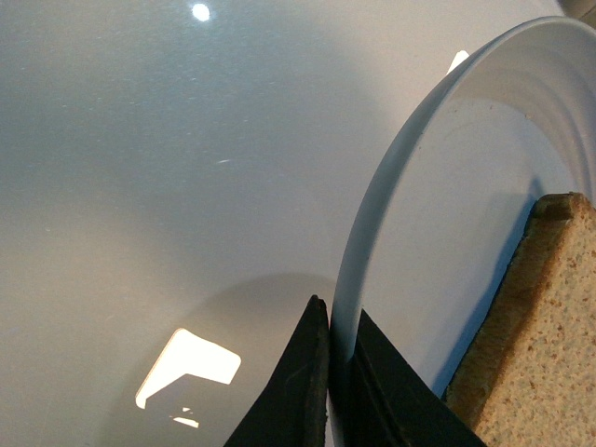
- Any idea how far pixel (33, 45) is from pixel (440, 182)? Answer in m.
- 0.205 m
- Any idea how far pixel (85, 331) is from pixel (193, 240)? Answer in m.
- 0.074 m
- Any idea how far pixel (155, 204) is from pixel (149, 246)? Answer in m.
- 0.024 m
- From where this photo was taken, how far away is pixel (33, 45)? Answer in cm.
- 18.5 cm
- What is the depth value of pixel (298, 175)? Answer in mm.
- 253 mm
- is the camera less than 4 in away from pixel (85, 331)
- No
